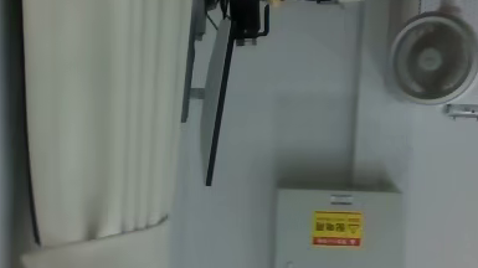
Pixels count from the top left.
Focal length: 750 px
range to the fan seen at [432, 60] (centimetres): 281.2
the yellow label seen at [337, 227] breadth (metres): 0.269
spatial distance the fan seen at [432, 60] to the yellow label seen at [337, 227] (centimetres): 170.4
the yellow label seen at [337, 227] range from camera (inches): 169.9
